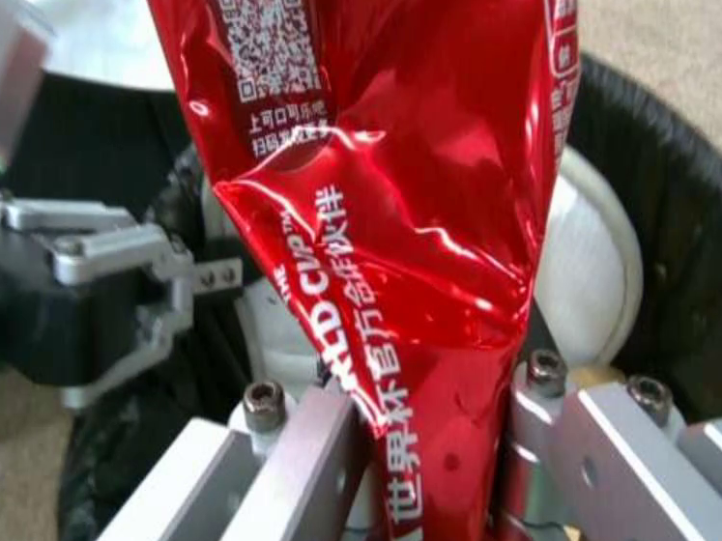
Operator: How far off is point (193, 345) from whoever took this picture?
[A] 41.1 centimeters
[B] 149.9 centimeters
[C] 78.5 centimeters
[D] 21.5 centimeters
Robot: [D]
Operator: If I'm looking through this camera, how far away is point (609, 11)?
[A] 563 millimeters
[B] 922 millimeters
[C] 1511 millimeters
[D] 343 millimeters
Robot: [B]
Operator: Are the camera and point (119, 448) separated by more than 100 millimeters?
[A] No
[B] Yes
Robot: [B]
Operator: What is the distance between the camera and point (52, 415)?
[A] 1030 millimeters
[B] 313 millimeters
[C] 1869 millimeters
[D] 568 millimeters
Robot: [D]
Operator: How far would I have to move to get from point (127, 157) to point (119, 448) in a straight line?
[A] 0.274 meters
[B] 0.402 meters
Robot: [A]
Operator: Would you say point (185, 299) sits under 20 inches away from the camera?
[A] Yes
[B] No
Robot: [A]
